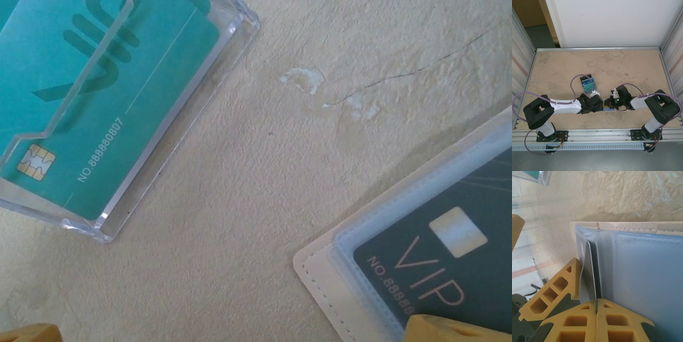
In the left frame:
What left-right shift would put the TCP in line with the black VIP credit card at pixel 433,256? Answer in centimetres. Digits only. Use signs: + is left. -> -6
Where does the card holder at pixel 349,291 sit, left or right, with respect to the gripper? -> right
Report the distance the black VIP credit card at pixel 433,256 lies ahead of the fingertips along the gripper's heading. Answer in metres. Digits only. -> 0.01
